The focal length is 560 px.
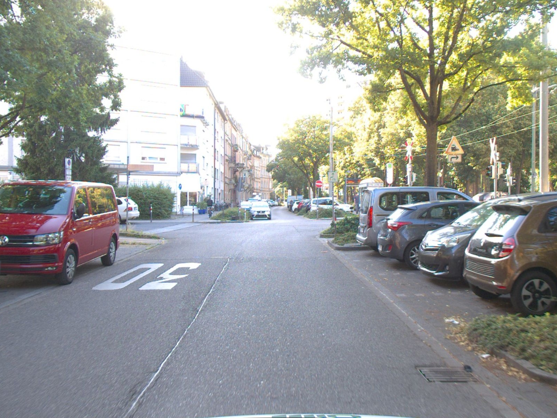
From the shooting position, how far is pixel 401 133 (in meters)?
60.6

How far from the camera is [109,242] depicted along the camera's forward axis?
1346cm

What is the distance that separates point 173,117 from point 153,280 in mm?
48336

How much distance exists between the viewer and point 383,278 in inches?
443

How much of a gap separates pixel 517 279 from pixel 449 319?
1.04 meters

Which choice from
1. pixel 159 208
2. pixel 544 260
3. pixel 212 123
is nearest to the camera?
pixel 544 260

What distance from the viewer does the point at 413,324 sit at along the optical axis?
287 inches

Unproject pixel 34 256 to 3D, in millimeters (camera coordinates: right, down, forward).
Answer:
(-4365, 808, 10121)

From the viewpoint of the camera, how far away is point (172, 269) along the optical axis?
1281cm

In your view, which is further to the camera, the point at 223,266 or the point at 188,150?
the point at 188,150

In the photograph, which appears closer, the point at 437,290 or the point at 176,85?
the point at 437,290

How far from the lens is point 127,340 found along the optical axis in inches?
254

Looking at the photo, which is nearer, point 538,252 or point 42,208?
point 538,252

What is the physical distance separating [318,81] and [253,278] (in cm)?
995

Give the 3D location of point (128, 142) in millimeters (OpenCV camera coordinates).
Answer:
(-14632, -6198, 54928)

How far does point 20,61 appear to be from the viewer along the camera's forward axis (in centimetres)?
1383

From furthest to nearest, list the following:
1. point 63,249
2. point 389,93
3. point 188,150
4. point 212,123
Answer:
1. point 212,123
2. point 188,150
3. point 389,93
4. point 63,249

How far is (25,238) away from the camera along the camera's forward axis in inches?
403

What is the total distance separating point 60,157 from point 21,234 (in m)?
27.7

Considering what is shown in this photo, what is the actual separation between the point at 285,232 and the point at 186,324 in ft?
58.9

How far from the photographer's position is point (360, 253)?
16056 mm

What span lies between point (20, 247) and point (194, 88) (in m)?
60.7

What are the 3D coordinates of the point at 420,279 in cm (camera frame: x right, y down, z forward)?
(276, 131, 1094)
